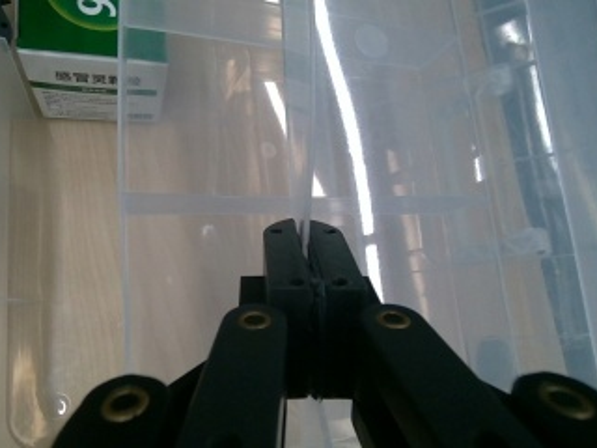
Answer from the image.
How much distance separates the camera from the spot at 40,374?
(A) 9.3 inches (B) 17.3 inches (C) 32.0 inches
(A) 9.3 inches
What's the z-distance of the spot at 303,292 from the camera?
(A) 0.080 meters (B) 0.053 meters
(A) 0.080 meters
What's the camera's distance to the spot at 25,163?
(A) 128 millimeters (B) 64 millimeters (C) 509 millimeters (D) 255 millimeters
(D) 255 millimeters
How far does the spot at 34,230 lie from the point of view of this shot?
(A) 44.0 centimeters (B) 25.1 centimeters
(B) 25.1 centimeters
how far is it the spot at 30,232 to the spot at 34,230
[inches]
0.1 inches
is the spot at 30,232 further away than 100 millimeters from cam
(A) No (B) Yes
(B) Yes
